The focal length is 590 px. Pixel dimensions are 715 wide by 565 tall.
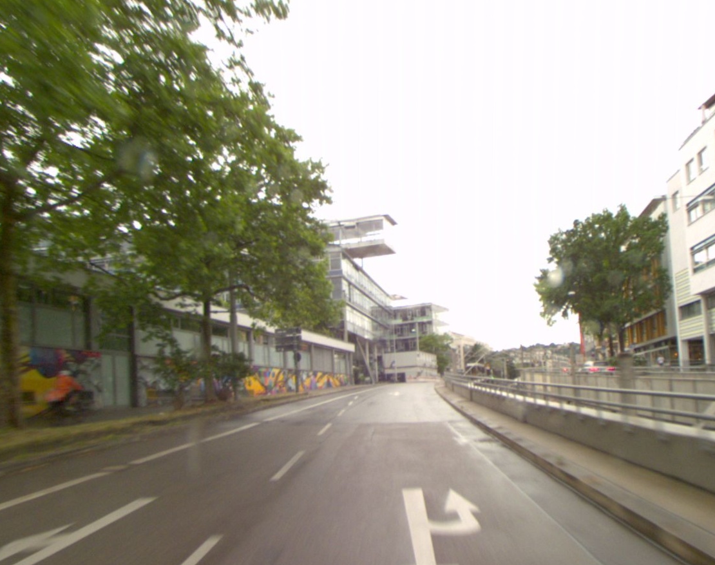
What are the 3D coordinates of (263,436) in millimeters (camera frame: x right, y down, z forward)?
(-2454, 4123, 15291)

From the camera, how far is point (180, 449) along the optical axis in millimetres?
13393

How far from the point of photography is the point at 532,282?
78127mm

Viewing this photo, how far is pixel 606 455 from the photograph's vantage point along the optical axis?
8344mm

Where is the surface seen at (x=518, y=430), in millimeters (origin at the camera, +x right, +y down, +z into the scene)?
(3712, 3400, 12874)

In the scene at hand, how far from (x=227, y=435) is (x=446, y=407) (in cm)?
1006

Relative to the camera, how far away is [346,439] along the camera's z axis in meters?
13.7

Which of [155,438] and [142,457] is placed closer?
[142,457]

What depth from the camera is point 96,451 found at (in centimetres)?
1289

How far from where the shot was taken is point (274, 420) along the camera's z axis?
65.7 feet

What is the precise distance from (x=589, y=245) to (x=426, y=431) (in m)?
53.1

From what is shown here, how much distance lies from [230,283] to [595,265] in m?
45.3

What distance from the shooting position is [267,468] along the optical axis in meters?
10.2

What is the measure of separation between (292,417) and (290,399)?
966 cm

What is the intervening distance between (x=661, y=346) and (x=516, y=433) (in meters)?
68.1

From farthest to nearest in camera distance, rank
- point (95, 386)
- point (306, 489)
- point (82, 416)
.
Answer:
point (95, 386) → point (82, 416) → point (306, 489)

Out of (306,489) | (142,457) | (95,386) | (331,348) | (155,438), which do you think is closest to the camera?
(306,489)

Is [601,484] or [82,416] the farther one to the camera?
[82,416]

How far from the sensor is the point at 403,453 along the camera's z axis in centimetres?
1121

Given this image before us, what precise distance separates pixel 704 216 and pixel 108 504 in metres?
44.3

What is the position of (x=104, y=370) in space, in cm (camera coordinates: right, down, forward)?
(-1099, 392, 2589)

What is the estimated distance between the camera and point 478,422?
15360mm

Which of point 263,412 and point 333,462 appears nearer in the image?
point 333,462
